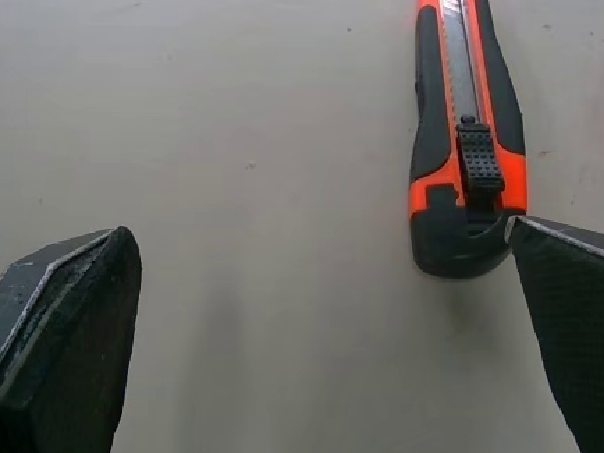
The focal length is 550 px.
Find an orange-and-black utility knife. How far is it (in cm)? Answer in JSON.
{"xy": [469, 160], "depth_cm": 16.0}
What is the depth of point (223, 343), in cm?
15.7
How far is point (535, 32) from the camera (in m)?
0.204
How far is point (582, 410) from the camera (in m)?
0.077
